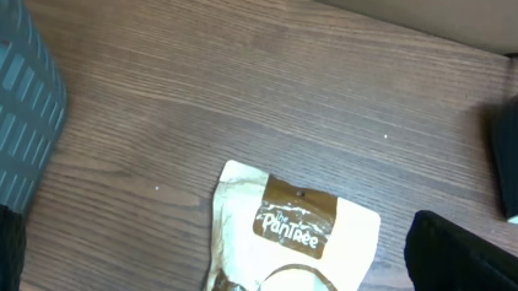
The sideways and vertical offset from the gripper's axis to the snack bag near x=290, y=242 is 71 mm right and 207 mm down.
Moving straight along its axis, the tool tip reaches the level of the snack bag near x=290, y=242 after 187 mm.
